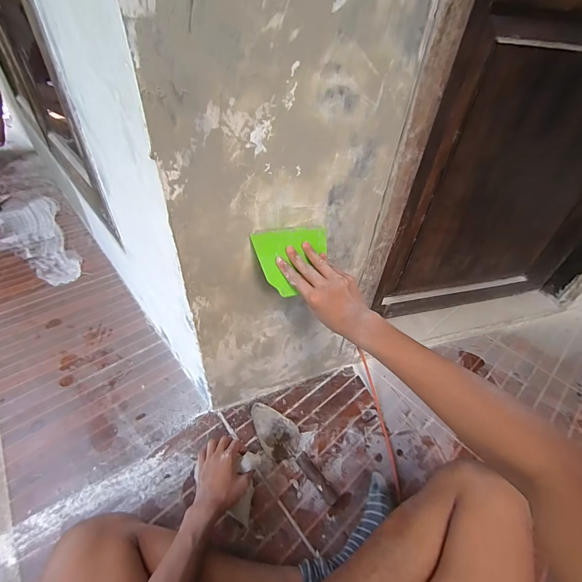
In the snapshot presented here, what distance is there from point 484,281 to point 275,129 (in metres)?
0.94

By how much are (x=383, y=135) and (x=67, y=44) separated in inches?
20.75

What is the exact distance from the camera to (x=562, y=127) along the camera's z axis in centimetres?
65.5

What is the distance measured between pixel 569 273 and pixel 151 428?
1.41 metres

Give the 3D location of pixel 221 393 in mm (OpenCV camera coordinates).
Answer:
(-165, 242, 700)

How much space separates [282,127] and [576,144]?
0.78 meters

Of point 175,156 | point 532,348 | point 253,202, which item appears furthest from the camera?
point 532,348

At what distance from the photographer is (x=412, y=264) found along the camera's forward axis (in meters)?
0.82

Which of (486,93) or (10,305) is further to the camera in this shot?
(10,305)

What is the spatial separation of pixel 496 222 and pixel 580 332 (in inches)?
25.87

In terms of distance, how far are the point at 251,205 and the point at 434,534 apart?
1.823 ft

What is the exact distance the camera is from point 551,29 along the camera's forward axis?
50.3 centimetres

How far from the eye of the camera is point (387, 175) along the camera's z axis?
47.5 centimetres

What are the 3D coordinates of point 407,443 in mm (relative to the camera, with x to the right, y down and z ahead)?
(276, 362, 699)

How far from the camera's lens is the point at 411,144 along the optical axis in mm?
452

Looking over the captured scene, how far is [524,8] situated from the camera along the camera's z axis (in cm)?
46.7

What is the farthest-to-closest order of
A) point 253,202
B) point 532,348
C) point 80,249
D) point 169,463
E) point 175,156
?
point 80,249 → point 532,348 → point 169,463 → point 253,202 → point 175,156

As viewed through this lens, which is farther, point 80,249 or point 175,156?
point 80,249

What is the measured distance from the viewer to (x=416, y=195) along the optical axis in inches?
25.99

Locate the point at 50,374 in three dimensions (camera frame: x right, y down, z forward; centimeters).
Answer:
(-65.7, 22.7, 80.8)

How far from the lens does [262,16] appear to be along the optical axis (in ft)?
0.96

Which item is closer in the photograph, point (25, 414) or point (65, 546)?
point (65, 546)

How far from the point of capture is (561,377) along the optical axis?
0.90 metres
